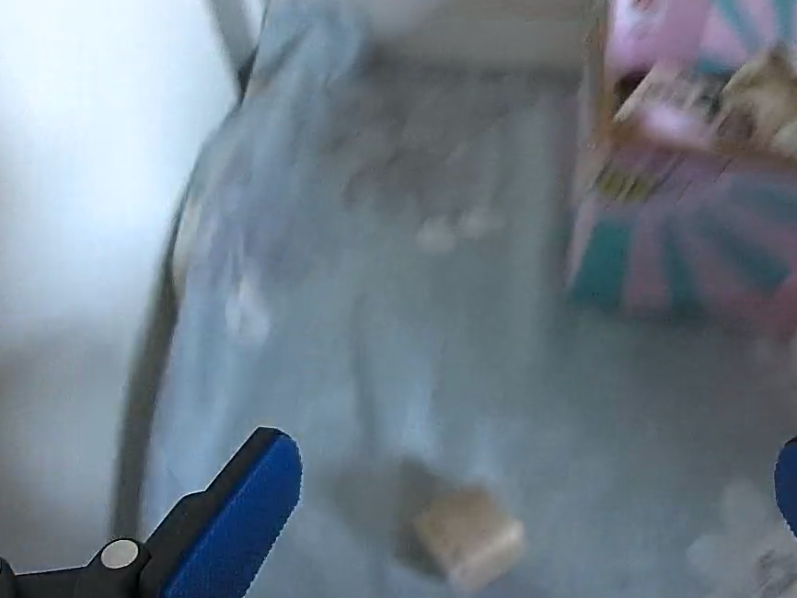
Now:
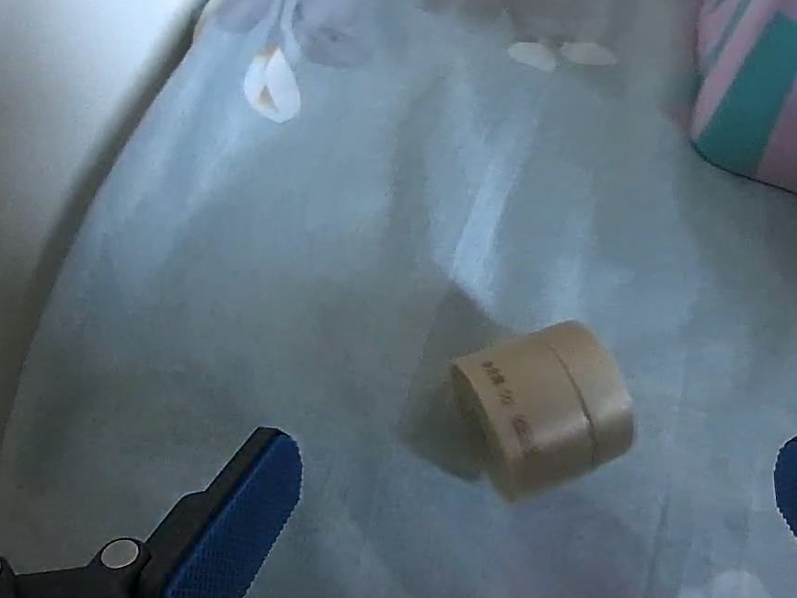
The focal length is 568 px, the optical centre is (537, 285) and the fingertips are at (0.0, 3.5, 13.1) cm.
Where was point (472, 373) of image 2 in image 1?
[421, 529]
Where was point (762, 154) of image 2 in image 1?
[623, 294]
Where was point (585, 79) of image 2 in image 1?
[480, 250]
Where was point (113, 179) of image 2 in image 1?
[158, 431]
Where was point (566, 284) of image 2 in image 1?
[483, 436]
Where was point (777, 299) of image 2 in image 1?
[644, 411]
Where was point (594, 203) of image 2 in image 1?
[496, 366]
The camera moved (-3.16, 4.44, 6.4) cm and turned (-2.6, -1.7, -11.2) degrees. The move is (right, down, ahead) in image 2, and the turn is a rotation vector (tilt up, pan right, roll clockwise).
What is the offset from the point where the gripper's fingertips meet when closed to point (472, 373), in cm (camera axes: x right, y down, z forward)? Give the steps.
Match in image 1: (421, 529)
Lens distortion: too large to triangulate
Depth by eye ≈ 11.1 cm
Right of the camera = (x − centre x) × depth / focal length = (472 − 537) × 11.1 / 568 = -1.3 cm
Down from the camera = (y − centre y) × depth / focal length = (373 − 285) × 11.1 / 568 = 1.7 cm
From the fingertips = (right, down, depth) − fingertips = (-1.3, 1.7, 11.1) − (0.0, 3.5, 13.1) = (-1.3, -1.8, -2.0) cm
If I closed now, would that point be between the fingertips? no
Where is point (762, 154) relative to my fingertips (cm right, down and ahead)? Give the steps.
Match in image 1: (623, 294)
Lens distortion: too large to triangulate
Depth by eye ≈ 17.7 cm
Right of the camera ≈ 7.6 cm
Down from the camera ≈ -4.4 cm
From the fingertips = (right, down, depth) − fingertips = (7.6, -4.4, 17.7) − (0.0, 3.5, 13.1) = (7.6, -7.9, 4.6) cm
If I closed now, would that point be between the fingertips? no
